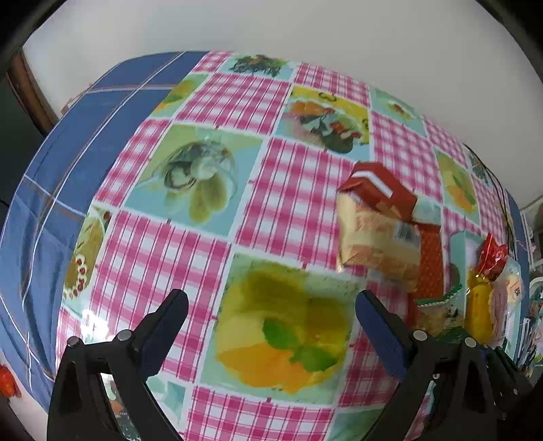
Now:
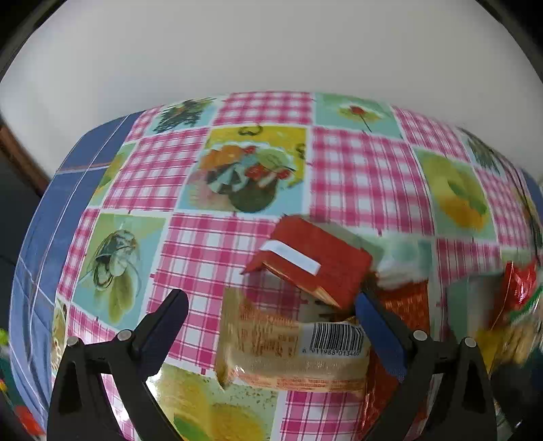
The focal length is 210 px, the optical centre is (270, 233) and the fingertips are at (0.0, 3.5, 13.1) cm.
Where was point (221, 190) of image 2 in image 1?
[312, 131]
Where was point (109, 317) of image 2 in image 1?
[189, 218]
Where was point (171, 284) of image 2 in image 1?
[272, 191]
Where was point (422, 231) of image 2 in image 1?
[436, 199]
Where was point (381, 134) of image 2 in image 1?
[414, 130]
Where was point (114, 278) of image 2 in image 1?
[199, 181]
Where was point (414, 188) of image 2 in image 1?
[432, 171]
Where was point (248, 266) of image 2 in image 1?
[341, 187]
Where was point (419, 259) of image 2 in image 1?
[434, 214]
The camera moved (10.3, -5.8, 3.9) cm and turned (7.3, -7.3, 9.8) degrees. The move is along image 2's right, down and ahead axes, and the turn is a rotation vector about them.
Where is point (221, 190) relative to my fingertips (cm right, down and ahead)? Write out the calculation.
Same point in image 1: (312, 131)
Lens distortion: large, but it has little effect on this depth
Without the rotation = (312, 131) rotated by (-7.3, 7.3, -9.8) degrees = (322, 152)
Disparity in x = 322 - 221 = 101 px
Pixels from centre = 322 - 270 = 52 px
Depth = (focal length * move right - pixels from centre * move ahead) / disparity = (210 * 10.3 - 52 * 3.9) / 101 = (2163 - 202.8) / 101 = 1960.2 / 101 = 19.4 cm
Right of the camera ~ -4.7 cm
Down from the camera ~ -4.1 cm
From the fingertips = (right, down, depth) - fingertips = (-4.7, -4.1, 19.4) - (0.0, 3.5, 13.1) = (-4.7, -7.6, 6.3) cm
Between the fingers? no
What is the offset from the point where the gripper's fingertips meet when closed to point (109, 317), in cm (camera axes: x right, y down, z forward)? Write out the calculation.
Same point in image 1: (189, 218)
Lens distortion: too large to triangulate
Depth by eye ~ 14.1 cm
Right of the camera ~ -15.2 cm
Down from the camera ~ 7.9 cm
From the fingertips = (right, down, depth) - fingertips = (-15.2, 7.9, 14.1) - (0.0, 3.5, 13.1) = (-15.2, 4.4, 1.0) cm
Between the fingers? no
